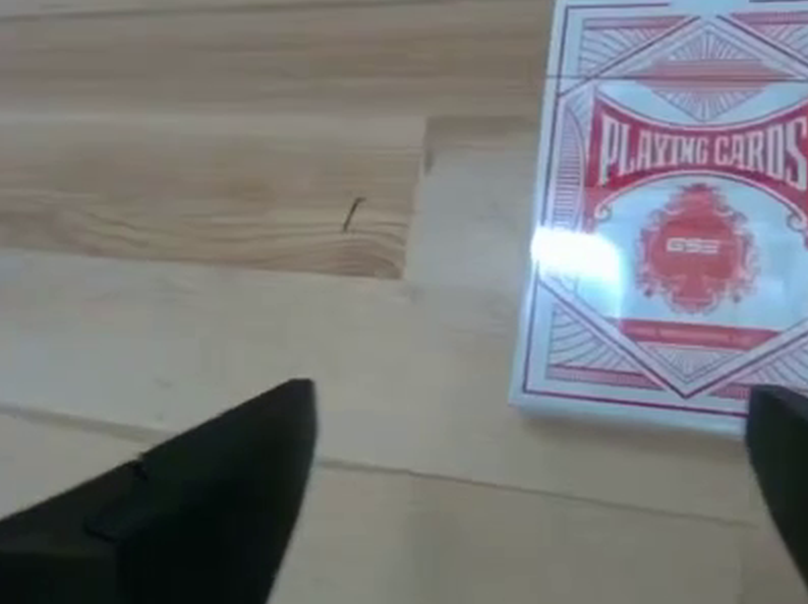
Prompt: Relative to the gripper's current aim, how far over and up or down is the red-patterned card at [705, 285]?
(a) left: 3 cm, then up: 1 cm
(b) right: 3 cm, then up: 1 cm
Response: b

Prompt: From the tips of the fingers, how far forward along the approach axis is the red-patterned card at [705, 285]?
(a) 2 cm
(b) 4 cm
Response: a

